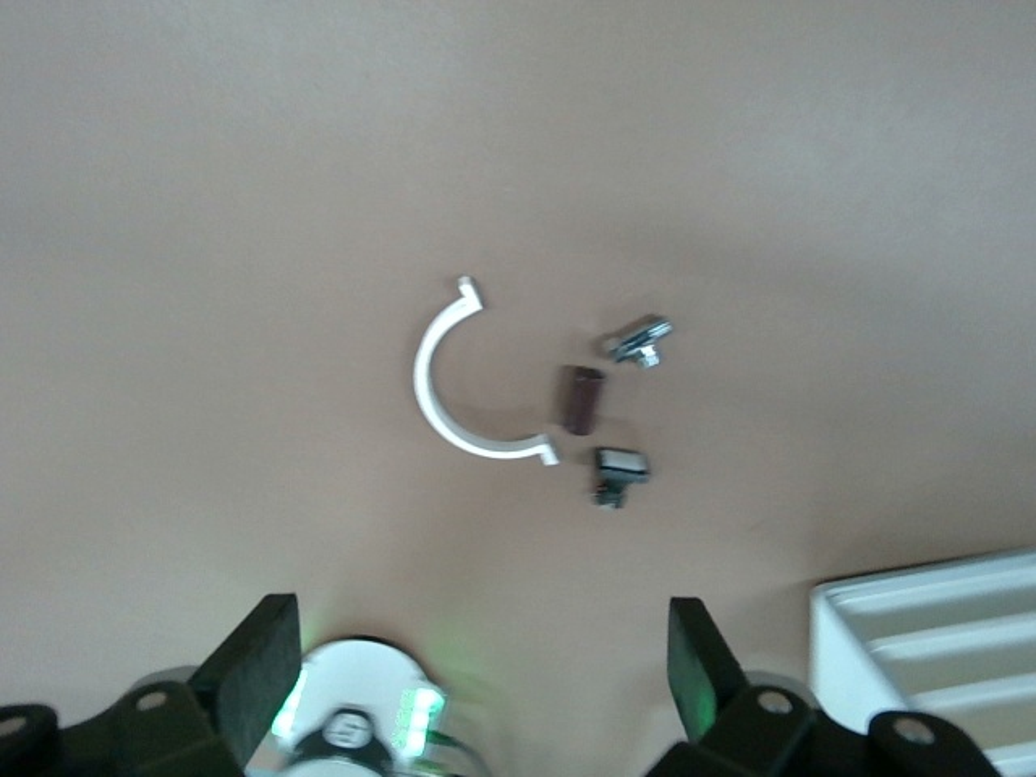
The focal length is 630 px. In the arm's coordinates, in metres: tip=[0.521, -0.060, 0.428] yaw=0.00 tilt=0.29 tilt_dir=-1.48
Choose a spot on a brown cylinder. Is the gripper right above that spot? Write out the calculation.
Brown cylinder: at (588, 381)
Where the gripper would land: (497, 289)
Offset right in the picture: about 0.081 m
Offset up in the picture: about -0.083 m
Picture right, in the arm's axes = (cos(yaw), sin(yaw)) = (cos(0.00), sin(0.00)) = (1.000, 0.000)
Picture up, in the arm's axes = (-sin(yaw), cos(yaw)) = (0.000, 1.000)
Move = offset right * picture right + offset up * picture up = 0.081 * (1.000, 0.000) + (-0.083) * (0.000, 1.000) = (0.081, -0.083) m
New position = tip + move = (0.521, -0.060) + (0.081, -0.083) = (0.602, -0.143) m
Distance to move = sqrt(0.081^2 + (-0.083)^2) = 0.116 m
Lined up (within 0.02 m)? 0.116 >= 0.02, so no
